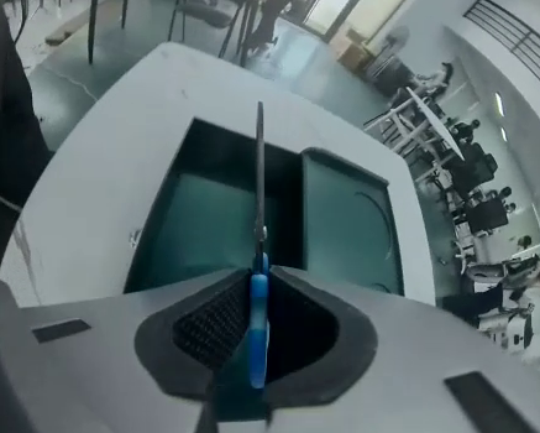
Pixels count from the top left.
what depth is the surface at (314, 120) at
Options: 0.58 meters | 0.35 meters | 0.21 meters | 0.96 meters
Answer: 0.35 meters
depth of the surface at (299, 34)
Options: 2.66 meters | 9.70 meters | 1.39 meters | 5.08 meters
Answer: 2.66 meters
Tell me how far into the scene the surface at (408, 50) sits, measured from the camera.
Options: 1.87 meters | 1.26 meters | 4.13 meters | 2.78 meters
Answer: 2.78 meters
